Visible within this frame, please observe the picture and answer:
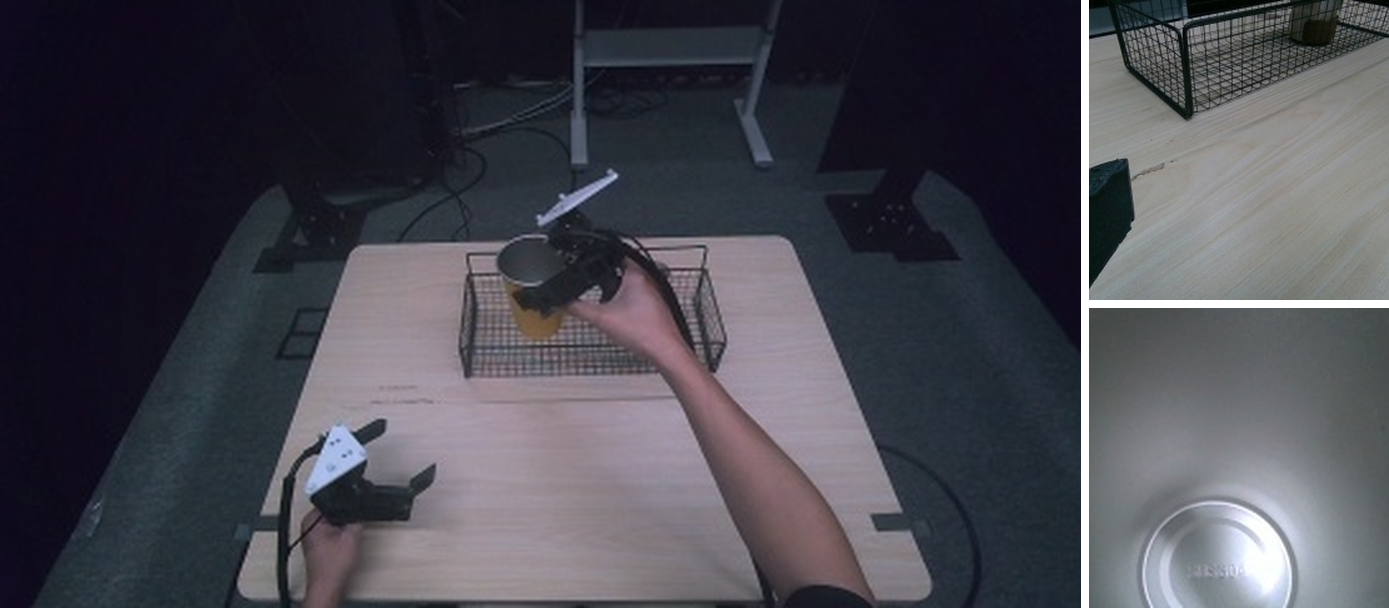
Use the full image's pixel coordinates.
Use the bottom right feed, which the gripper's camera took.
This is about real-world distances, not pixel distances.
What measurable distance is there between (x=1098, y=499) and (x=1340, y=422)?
5.4cm

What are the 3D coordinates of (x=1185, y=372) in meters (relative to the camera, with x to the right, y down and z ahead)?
(-0.012, -0.019, 0.093)

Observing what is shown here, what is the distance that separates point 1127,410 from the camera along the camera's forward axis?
0.302 feet

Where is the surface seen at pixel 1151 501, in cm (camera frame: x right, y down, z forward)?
(-2.4, 1.2, 11.8)

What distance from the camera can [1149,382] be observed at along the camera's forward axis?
0.299 feet

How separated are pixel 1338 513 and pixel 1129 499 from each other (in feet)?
0.161

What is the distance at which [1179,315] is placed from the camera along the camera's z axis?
0.269 feet

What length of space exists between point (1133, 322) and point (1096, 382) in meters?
0.014

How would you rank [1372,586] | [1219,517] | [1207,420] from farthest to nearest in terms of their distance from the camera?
[1219,517] > [1207,420] > [1372,586]

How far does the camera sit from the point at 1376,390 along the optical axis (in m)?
0.082

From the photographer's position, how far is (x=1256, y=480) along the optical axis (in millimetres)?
125

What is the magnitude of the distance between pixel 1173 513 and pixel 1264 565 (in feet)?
0.100

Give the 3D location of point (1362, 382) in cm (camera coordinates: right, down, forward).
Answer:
(2.3, -1.4, 8.4)

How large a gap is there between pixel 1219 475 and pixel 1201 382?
0.038 metres

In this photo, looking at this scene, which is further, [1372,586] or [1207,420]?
[1207,420]

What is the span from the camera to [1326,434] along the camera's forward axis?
0.097m

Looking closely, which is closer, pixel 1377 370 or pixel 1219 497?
pixel 1377 370

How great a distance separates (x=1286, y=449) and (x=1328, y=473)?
0.52 inches

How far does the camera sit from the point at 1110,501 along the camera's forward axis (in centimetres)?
9.6

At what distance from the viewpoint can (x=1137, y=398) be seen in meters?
0.092

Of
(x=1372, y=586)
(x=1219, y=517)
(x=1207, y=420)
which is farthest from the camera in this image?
(x=1219, y=517)

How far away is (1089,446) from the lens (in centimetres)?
8.6

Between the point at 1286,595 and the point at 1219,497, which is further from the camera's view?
the point at 1219,497
